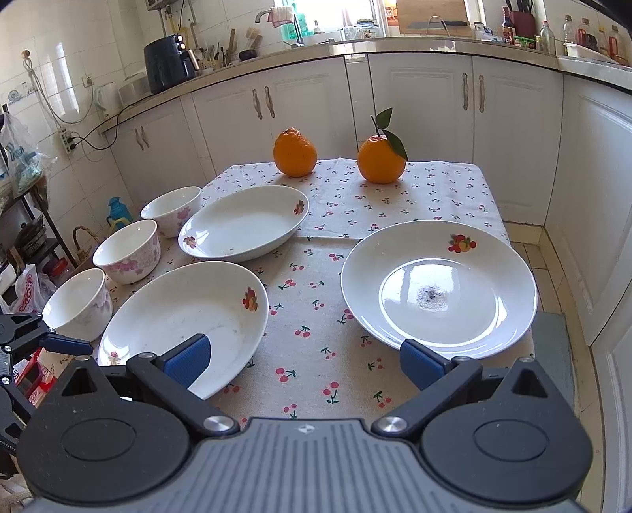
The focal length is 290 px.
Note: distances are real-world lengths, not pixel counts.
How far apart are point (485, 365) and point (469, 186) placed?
0.34 m

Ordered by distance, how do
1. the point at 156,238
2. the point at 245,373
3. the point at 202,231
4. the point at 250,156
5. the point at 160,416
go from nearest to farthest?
the point at 160,416
the point at 245,373
the point at 156,238
the point at 202,231
the point at 250,156

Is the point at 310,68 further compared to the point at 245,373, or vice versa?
the point at 310,68

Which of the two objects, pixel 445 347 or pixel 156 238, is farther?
pixel 156 238

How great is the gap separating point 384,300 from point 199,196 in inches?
13.02

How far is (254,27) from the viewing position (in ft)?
4.03

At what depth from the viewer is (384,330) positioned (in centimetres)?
23.3

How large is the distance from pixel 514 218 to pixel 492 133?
0.39 metres

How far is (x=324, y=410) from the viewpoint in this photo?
0.20m

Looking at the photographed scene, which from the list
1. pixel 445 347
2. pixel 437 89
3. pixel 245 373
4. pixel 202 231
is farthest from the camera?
pixel 437 89

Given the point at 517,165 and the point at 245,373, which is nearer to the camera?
the point at 245,373

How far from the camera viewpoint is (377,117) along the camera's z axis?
391 millimetres

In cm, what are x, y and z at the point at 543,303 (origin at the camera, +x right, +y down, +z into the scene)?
(86.2, 11.8, 80.8)

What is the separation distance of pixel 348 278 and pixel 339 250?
3.54 inches

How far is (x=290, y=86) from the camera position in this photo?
1013mm

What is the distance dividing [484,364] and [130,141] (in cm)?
196.3

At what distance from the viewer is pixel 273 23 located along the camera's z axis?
3.479 ft

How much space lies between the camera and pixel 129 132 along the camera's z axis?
1.41 meters

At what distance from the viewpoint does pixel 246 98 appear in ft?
3.62

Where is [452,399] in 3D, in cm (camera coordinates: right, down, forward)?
(3.8, 3.3, 6.5)

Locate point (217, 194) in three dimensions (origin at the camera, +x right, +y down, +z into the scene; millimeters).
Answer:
(-175, -152, 553)

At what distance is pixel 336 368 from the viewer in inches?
8.83

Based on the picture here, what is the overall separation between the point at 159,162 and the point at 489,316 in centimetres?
178.4
